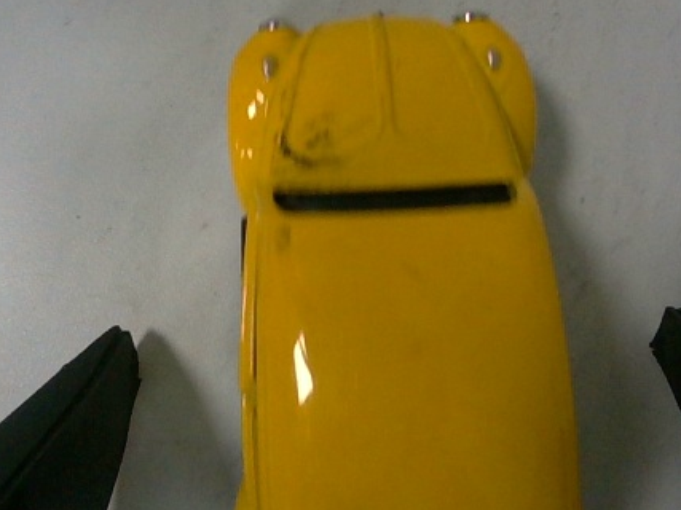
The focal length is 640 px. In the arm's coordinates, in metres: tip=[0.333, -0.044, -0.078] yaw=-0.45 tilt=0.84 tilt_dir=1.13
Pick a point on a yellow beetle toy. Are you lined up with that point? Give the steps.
Yellow beetle toy: at (401, 330)
Spot straight below the gripper: (367, 334)
Offset right in the picture: about 0.002 m
Offset up in the picture: about -0.002 m
Picture right, in the arm's axes = (cos(yaw), sin(yaw)) = (cos(-0.45), sin(-0.45)) = (0.900, -0.435)
Picture up, in the arm's axes = (-sin(yaw), cos(yaw)) = (0.435, 0.900)
Move = offset right * picture right + offset up * picture up = 0.002 * (0.900, -0.435) + (-0.002) * (0.435, 0.900) = (0.001, -0.003) m
Target = tip + move = (0.333, -0.044) + (0.001, -0.003) = (0.334, -0.047) m
Length of the move = sqrt(0.001^2 + (-0.003)^2) = 0.003 m
Lined up (within 0.02 m)? 0.003 < 0.02, so yes
